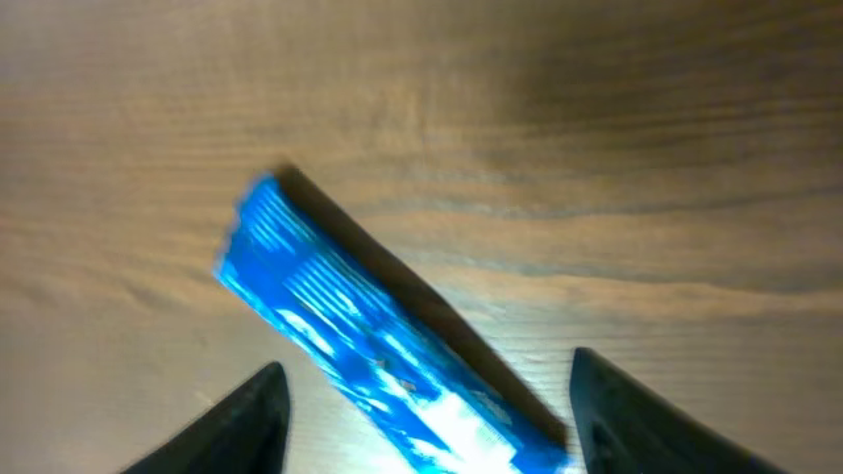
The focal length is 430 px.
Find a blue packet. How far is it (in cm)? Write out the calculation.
Position in the image: (457, 433)
Endpoints: (345, 395), (416, 320)
Apparent span = √((416 - 345)² + (395 - 320)²) = 103 px
True span ≈ 4.7 cm
Distance from the camera = focal length · true span / apparent span = 430 · 4.7 / 103 = 19.6 cm
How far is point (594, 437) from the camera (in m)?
0.084
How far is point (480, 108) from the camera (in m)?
0.193
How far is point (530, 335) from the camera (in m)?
0.195
